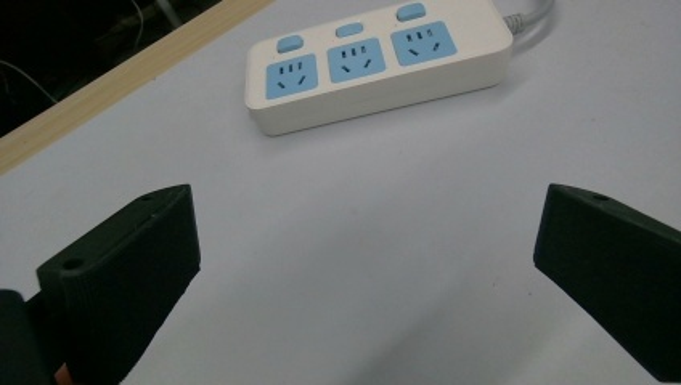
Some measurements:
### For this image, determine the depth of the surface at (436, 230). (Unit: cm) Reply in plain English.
I'd estimate 18 cm.

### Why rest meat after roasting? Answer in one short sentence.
Resting helps the meat keep more of its juices when it is cut.

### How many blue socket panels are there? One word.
Three

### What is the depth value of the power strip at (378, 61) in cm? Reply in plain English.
Roughly 21 cm.

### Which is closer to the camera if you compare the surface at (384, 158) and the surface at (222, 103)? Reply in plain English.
The surface at (384, 158) is the nearer one.

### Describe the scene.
A white power strip with blue details rests on a pale tabletop, its cord leading off to the right. Dark gripper fingers reach in from the left and right sides, with nothing between them. Beyond the light wooden table edge at the upper left, the background is dark.

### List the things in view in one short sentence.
There is a power strip with a cord, a white tabletop with a wood-toned edge, and two dark gripper fingers.

